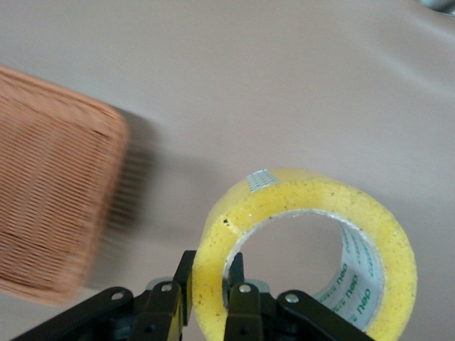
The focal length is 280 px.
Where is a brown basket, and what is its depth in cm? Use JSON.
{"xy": [50, 178], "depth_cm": 36.7}
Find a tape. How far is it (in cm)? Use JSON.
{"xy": [298, 194], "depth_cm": 12.8}
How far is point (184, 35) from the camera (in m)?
0.358
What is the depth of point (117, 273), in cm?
37.7
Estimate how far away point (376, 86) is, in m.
0.362
